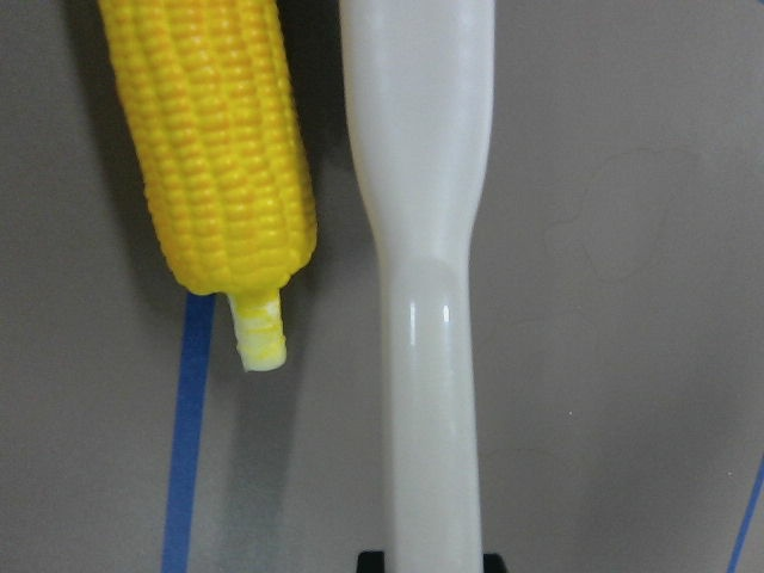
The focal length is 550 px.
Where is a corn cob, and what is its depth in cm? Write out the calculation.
Pixel: (199, 65)
Opposite edges: (146, 192), (305, 162)
Apparent span = √((305 − 146)² + (192 − 162)²) = 162 px
True span ≈ 4.6 cm
Distance = focal length × true span / apparent span = 550 × 4.6 / 162 = 15.6 cm
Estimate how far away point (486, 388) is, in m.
0.272
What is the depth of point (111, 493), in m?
0.206
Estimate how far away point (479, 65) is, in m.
0.129
